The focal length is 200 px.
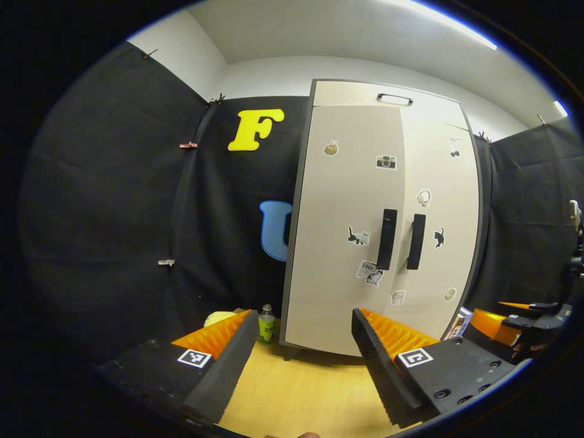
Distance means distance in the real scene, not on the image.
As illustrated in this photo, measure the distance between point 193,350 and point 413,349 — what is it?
11.8 centimetres

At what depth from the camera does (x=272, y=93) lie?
39.08 inches

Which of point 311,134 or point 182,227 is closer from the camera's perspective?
point 311,134

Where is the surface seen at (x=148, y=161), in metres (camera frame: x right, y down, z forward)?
(-0.690, -0.309, 0.699)

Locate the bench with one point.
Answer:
(305, 390)

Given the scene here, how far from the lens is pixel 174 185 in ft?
2.94

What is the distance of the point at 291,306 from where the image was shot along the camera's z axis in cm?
45.8

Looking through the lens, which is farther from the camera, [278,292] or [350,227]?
[278,292]

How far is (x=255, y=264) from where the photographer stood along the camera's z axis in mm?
897

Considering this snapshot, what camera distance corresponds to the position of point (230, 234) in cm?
91.5

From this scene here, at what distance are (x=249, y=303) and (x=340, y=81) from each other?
3.814ft

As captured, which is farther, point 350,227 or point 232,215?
point 232,215

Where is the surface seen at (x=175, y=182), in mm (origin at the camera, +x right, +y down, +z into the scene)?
(-628, -220, 895)

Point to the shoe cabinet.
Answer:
(384, 219)

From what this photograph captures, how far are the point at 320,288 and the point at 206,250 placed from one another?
0.72 metres

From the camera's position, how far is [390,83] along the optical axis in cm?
45.4

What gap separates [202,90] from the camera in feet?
3.47

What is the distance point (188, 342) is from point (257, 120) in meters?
1.14

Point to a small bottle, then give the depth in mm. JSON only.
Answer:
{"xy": [267, 326], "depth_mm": 615}

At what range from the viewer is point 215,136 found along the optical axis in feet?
3.22
